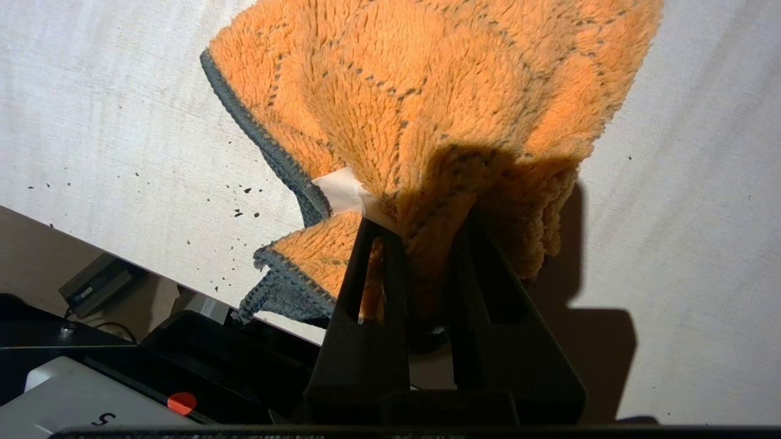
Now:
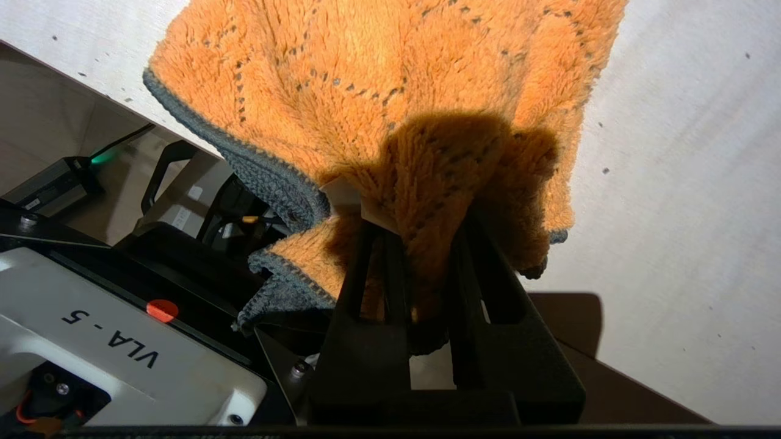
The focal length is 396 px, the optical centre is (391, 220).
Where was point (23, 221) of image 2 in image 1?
[62, 331]
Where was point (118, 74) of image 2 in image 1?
[114, 226]
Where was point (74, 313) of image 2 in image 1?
[102, 416]
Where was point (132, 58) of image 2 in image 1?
[124, 213]
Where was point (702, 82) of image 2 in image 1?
[605, 178]
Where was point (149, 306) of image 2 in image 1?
[169, 400]
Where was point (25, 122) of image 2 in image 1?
hidden
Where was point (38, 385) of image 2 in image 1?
out of view
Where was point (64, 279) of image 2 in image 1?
[95, 383]
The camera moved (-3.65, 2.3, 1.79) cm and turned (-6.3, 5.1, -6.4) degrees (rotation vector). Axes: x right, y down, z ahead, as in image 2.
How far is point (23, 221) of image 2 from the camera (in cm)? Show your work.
Match in image 1: (62, 331)
Lens distortion: small
Without the rotation = (62, 331) rotated by (6.3, -5.1, 6.4) degrees = (-4, 251)
Disparity in y = 251 − 221 = 30 px
Pixels from centre = 251 − 220 = 31 px
Depth = (focal length × move down − pixels from centre × move ahead) ÷ disparity = (396 × 2.3 − 31 × 1.79) ÷ 30 = (910.8 − 55.49) ÷ 30 = 855.31 ÷ 30 = 28.5 cm
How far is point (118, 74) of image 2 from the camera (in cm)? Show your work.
Match in image 1: (114, 226)
Lens distortion: small
Without the rotation = (114, 226) rotated by (6.3, -5.1, 6.4) degrees = (59, 146)
Disparity in y = 146 − 74 = 72 px
Pixels from centre = 146 − 220 = -74 px
Depth = (focal length × move down − pixels from centre × move ahead) ÷ disparity = (396 × 2.3 − (-74) × 1.79) ÷ 72 = (910.8 − (-132.46)) ÷ 72 = 1043.26 ÷ 72 = 14.5 cm
